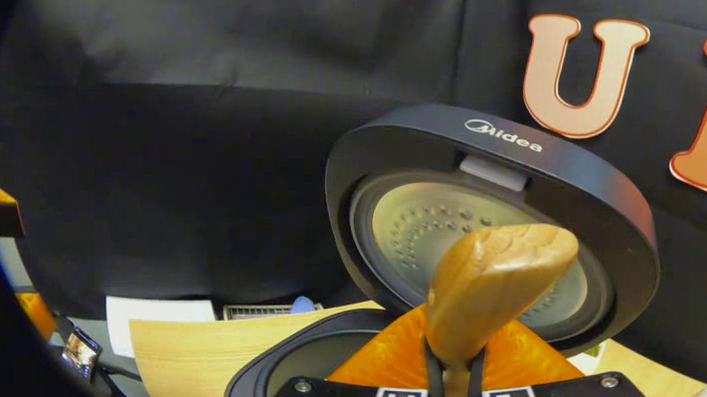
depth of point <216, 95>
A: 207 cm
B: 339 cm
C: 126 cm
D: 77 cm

D: 77 cm

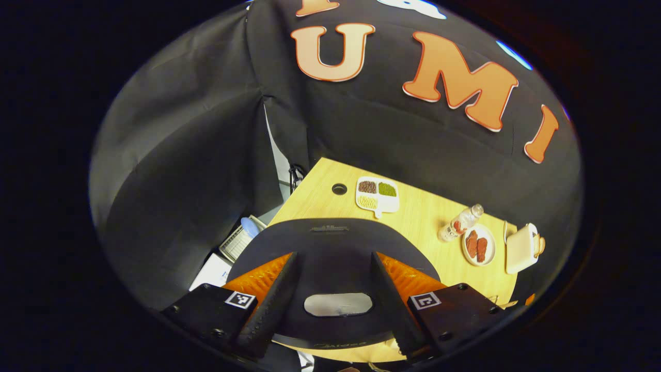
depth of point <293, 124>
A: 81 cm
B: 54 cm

A: 81 cm

